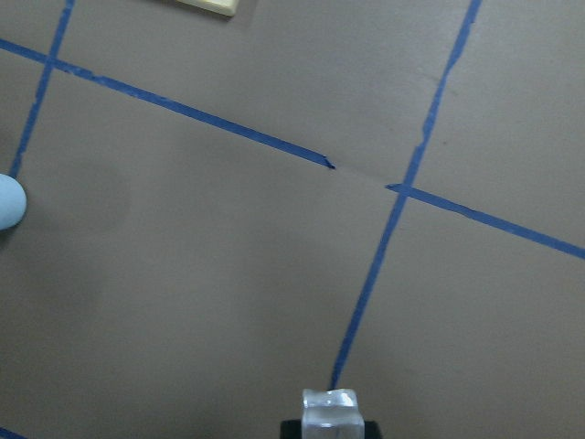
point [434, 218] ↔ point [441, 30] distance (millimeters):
186
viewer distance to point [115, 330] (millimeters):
447
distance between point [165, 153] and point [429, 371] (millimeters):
350
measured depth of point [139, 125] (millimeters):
441
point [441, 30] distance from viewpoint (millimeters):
419
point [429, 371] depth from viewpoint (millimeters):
426
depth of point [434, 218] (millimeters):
423
